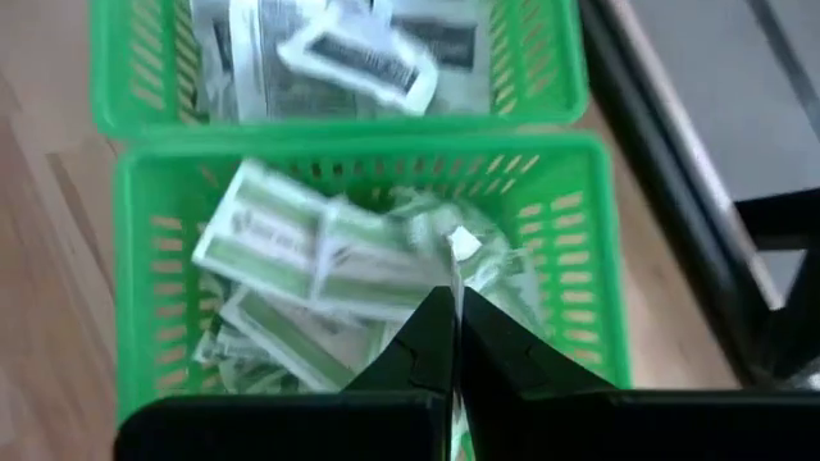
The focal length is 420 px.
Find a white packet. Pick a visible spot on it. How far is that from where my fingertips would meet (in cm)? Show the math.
Where the fingertips would meet: at (457, 300), depth ≈ 10.9 cm
White packet: at (346, 50), depth ≈ 14.3 cm
Forward = object depth − fingertip depth = 14.3 − 10.9 = 3.4 cm
Right of the fingertips ≈ -3.5 cm
Down from the fingertips ≈ -8.0 cm
Straight-line distance = √(forward² + right² + down²) = √(3.4² + (-3.5)² + (-8.0)²) = 9.4 cm
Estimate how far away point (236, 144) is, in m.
0.12
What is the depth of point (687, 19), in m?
1.21
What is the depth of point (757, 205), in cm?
22.1
